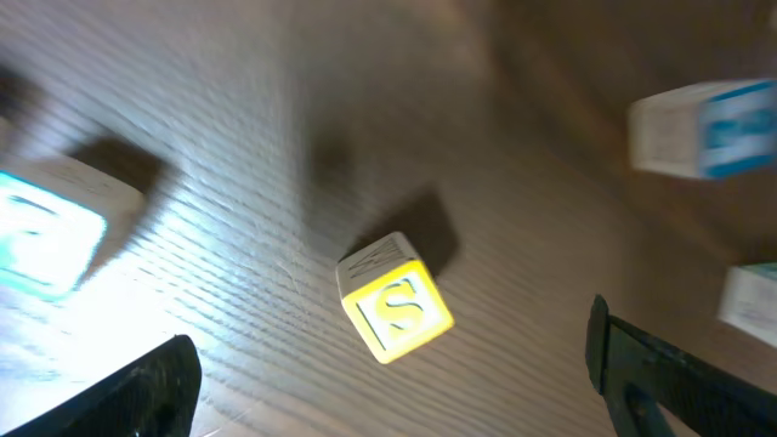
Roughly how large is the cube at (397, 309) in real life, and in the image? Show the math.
Actual size ≈ 4.0 cm
Edges: (364, 249), (417, 346)
Size in the image = √((417 − 364)² + (346 − 249)²) = 111 px
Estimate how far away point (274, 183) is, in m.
0.143
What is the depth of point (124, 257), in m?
0.140
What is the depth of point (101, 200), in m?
0.115
